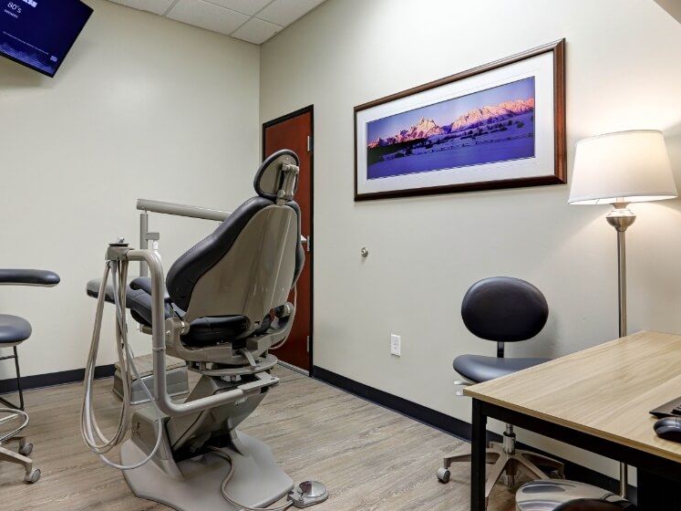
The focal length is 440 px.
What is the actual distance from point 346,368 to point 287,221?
1746 millimetres

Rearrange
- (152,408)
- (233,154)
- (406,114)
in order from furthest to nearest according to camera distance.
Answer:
(233,154) → (406,114) → (152,408)

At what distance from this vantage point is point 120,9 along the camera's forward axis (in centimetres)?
317

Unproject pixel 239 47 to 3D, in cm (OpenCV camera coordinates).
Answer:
(-89, -182, 381)

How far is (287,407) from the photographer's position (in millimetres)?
2703

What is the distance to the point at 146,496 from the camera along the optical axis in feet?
5.43

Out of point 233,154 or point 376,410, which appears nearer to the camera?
point 376,410

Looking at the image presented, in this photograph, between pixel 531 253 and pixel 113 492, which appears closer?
pixel 113 492

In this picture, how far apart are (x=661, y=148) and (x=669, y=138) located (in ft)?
0.67

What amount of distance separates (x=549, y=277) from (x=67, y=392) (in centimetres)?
295

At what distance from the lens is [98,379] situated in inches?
122

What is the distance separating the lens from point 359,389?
116 inches

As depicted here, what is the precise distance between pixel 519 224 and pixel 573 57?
75cm

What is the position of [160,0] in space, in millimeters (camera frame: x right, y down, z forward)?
(-1311, -1855, 3111)

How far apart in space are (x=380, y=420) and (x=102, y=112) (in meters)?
2.85

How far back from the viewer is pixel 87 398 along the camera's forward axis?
1.53 metres

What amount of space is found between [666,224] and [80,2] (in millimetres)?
3460

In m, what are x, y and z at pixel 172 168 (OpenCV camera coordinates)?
(-1.35, -0.70, 3.43)

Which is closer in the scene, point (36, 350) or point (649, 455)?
point (649, 455)

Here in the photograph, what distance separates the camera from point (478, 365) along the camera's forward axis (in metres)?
1.85

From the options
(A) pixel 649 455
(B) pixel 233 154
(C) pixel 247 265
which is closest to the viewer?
(A) pixel 649 455

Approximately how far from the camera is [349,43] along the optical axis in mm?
3017

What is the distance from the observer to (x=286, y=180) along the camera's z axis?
60.3 inches
